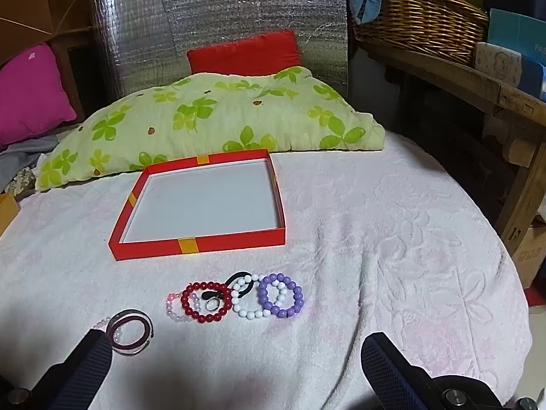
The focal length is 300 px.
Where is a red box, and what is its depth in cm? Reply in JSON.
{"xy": [271, 236], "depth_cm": 41.9}
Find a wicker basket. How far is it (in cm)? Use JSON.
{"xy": [420, 19], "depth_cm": 49.0}
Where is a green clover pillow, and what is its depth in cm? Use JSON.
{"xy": [203, 114], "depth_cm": 65.1}
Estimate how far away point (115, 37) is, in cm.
95.6
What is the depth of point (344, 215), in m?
0.473
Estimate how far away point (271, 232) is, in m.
0.415
